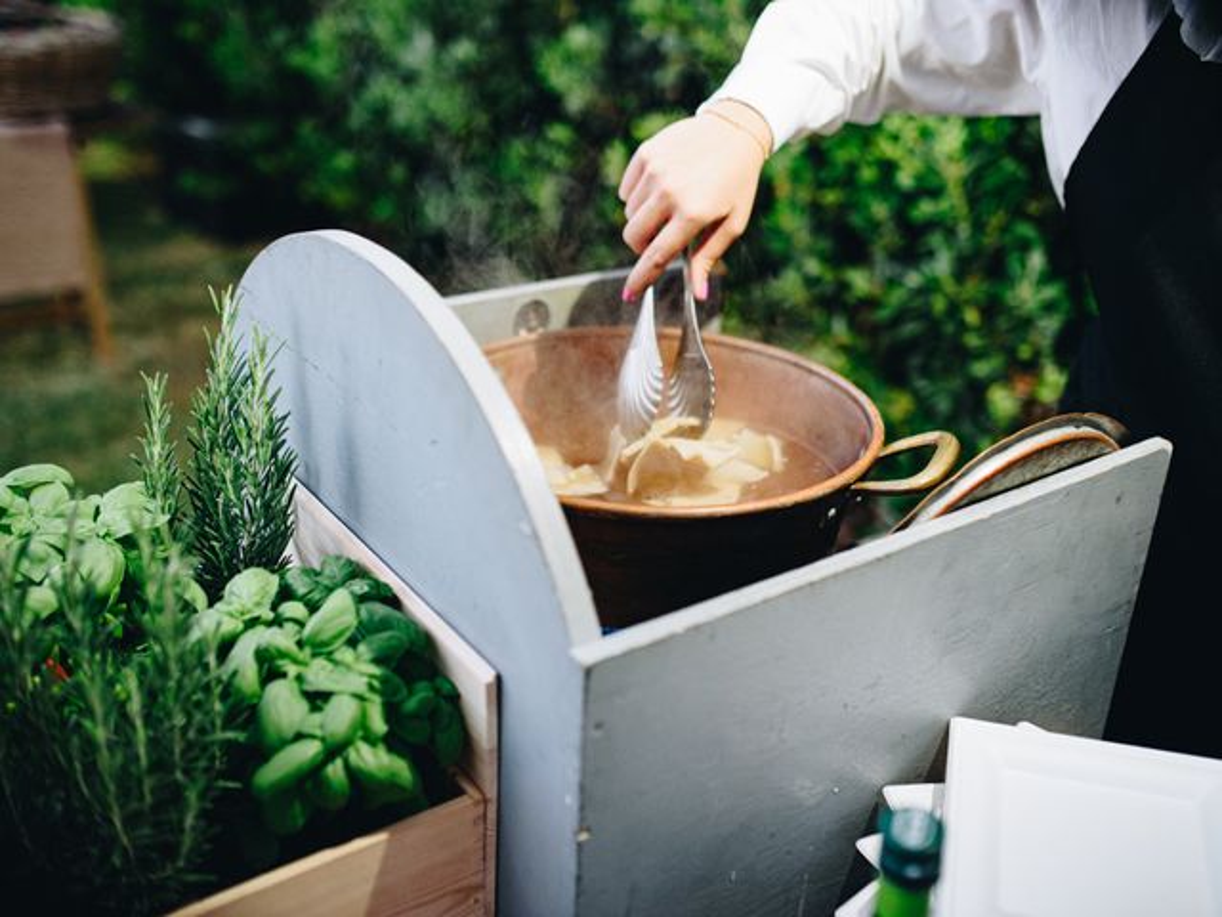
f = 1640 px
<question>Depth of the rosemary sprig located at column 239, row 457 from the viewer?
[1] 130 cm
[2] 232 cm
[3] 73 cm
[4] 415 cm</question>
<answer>[1]</answer>
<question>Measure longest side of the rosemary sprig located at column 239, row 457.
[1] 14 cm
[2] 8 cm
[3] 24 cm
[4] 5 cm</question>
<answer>[3]</answer>
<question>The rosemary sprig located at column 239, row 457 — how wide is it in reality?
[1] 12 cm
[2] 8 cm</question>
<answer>[2]</answer>
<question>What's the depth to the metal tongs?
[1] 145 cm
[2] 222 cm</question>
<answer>[1]</answer>
